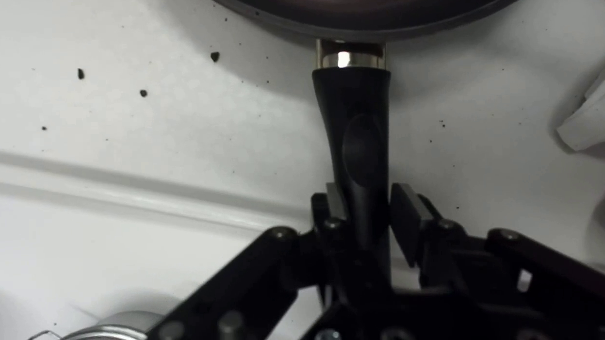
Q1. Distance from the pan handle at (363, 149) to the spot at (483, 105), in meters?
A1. 0.119 meters

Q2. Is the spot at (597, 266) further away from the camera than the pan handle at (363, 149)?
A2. Yes

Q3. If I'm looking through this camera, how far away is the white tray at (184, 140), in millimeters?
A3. 235 millimeters

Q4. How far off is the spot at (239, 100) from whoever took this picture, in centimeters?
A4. 23.6 centimeters

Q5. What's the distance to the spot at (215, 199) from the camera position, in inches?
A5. 9.3 inches

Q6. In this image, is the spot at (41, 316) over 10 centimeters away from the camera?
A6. Yes

